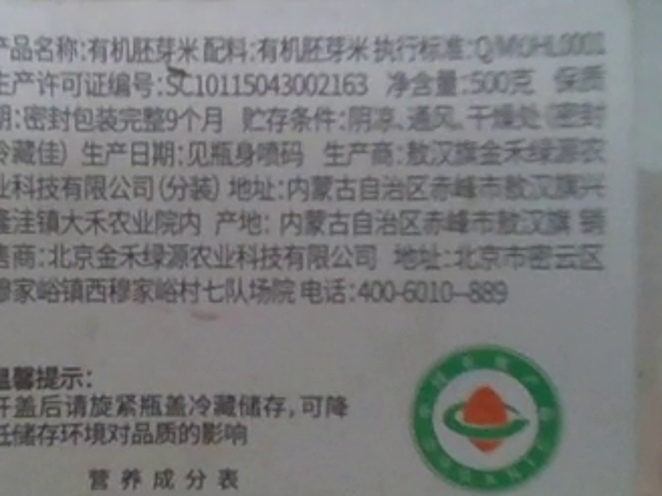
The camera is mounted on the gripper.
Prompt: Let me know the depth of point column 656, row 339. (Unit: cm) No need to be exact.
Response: 12 centimeters

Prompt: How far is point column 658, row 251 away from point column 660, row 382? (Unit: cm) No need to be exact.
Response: 2 centimeters

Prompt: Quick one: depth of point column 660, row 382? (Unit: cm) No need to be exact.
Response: 12 centimeters

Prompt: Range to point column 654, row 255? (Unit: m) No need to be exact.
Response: 0.12 meters

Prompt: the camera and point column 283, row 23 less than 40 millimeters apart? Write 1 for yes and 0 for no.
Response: 0

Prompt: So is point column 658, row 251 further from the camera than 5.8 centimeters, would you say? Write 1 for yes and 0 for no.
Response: 1

